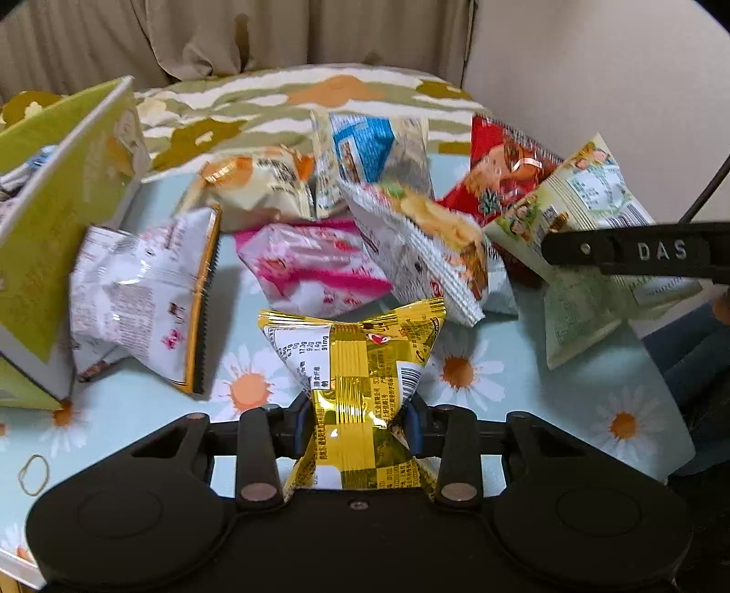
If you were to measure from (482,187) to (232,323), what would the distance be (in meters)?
0.215

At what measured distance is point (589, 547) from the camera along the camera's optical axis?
0.037 metres

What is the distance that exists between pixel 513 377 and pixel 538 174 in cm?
16.2

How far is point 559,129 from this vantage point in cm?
76.0

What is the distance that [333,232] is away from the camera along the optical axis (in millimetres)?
228

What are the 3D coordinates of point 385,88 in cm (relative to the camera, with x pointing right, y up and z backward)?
(8.2, 70.4, -87.3)

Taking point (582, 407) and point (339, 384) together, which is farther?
point (582, 407)

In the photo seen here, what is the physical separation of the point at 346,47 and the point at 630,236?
1.449 meters

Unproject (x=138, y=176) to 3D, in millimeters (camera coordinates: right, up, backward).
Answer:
(-243, 155, -293)

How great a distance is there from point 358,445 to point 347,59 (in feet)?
4.919

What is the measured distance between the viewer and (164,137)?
708 millimetres

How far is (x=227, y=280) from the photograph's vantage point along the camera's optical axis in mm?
243

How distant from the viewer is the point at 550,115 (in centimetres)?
77.7

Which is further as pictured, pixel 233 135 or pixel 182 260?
pixel 233 135

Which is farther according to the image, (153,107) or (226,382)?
(153,107)

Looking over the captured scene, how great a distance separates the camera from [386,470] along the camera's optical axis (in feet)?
0.356

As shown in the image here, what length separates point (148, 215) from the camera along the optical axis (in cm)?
28.2

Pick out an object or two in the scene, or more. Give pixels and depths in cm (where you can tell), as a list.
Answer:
- potato chip bag [429,247]: 17.0 cm
- green box [59,219]
